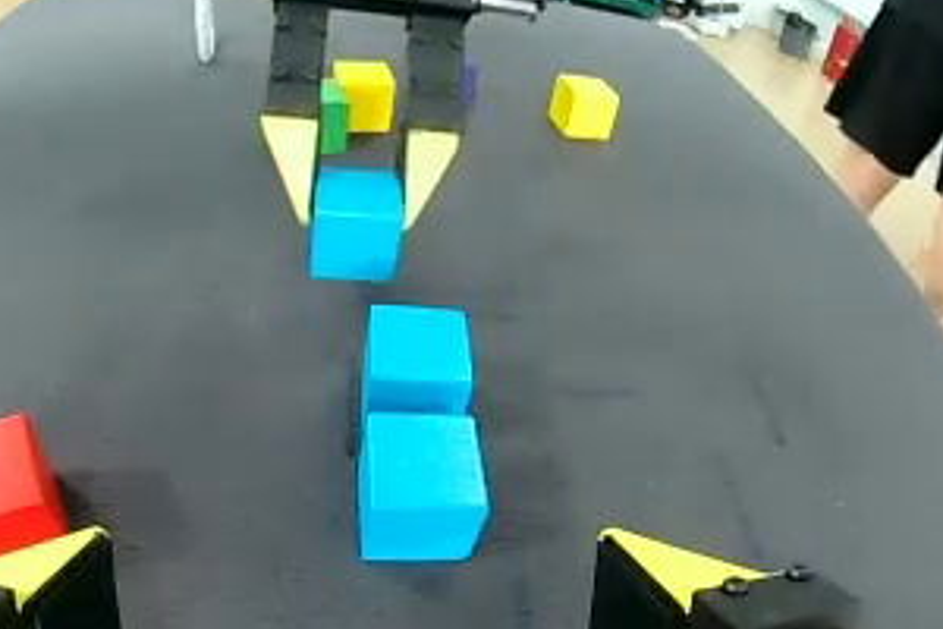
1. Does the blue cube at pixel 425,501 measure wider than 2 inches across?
no
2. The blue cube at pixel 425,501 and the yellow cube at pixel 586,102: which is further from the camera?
My answer is the yellow cube.
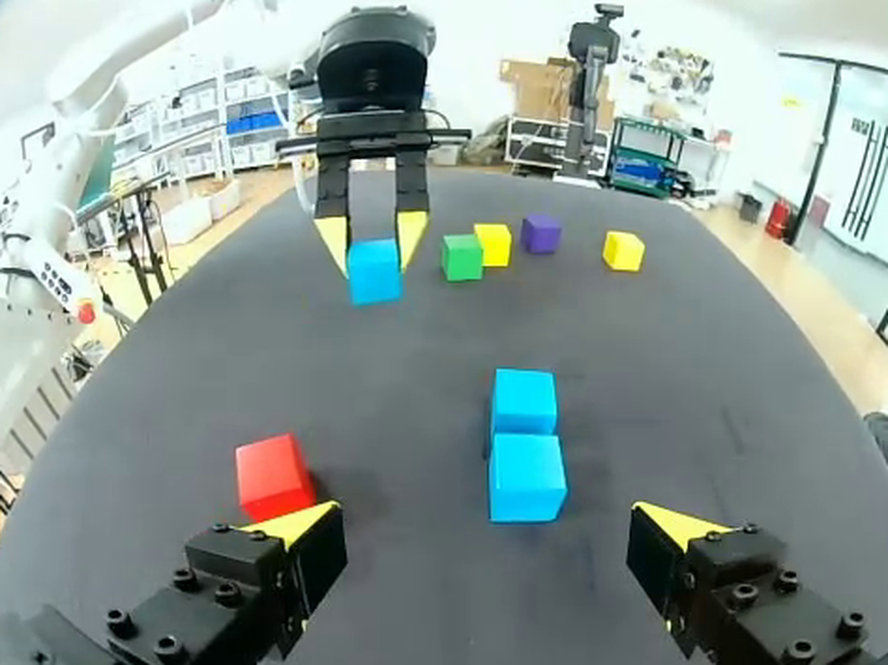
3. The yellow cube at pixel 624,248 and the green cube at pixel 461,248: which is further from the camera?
My answer is the yellow cube.
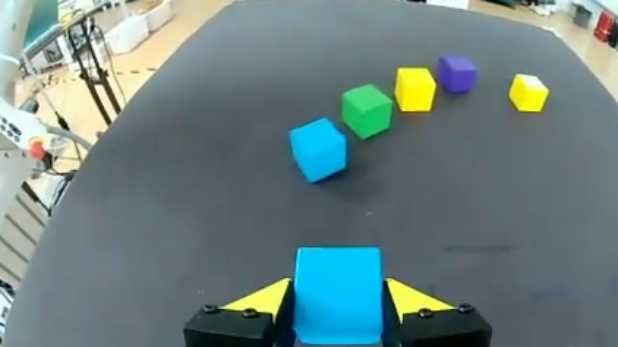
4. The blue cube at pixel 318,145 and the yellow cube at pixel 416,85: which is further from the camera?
My answer is the yellow cube.
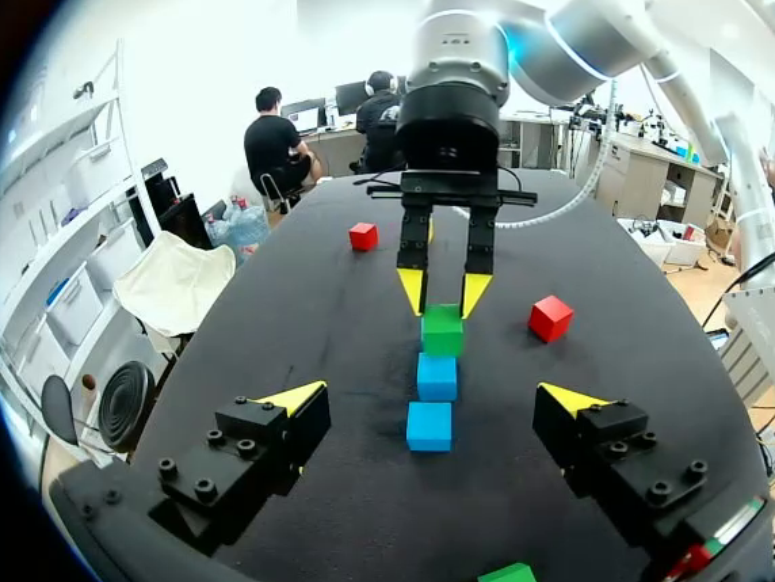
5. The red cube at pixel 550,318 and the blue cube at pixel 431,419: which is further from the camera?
My answer is the red cube.
